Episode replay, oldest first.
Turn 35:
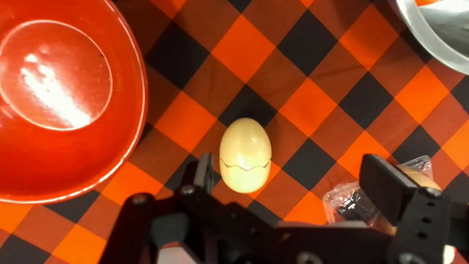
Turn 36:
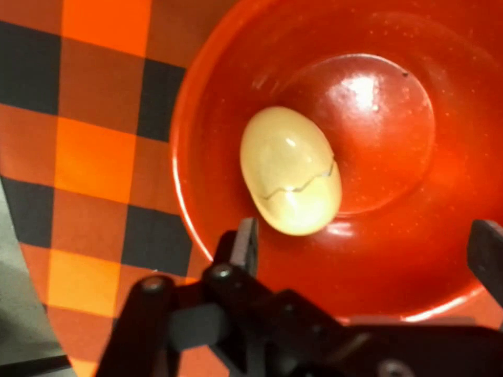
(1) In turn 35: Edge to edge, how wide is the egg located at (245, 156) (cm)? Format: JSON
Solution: {"value_cm": 4}
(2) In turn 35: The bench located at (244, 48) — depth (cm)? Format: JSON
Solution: {"value_cm": 23}
